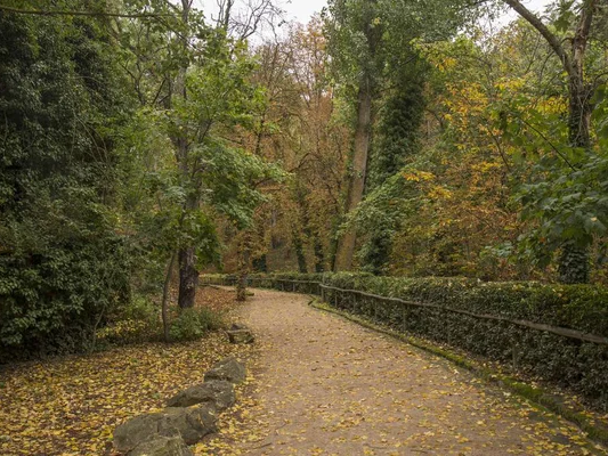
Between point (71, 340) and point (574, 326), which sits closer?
point (574, 326)

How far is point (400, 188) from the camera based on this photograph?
1740 cm

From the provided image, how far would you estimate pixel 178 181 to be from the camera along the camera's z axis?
34.5 ft

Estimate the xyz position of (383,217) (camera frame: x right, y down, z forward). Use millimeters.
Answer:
(2812, -382, 16520)

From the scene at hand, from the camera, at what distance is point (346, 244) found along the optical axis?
20910mm

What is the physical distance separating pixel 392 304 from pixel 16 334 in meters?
8.67

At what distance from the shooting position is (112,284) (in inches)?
445

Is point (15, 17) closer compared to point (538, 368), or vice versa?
point (538, 368)

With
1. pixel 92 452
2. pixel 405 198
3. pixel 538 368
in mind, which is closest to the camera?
pixel 92 452

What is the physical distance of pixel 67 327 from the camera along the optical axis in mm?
10459

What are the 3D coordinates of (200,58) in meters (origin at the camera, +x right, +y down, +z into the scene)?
(-1.72, -2.81, 7.82)

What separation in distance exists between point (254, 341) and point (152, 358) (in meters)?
2.80

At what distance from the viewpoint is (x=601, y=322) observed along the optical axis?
17.4ft

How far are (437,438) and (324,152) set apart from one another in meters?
21.8

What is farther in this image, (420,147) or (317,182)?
(317,182)

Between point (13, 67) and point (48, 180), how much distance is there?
103 inches

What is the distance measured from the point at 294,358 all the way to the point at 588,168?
7.44m

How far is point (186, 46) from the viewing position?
769cm

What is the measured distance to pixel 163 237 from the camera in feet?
33.8

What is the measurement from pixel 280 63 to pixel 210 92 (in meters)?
14.3

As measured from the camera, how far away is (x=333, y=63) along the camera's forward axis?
21622mm

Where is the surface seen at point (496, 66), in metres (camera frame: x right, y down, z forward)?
(6.11, -5.11, 14.80)

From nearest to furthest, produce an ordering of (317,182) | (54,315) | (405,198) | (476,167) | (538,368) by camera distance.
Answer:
(538,368)
(54,315)
(476,167)
(405,198)
(317,182)
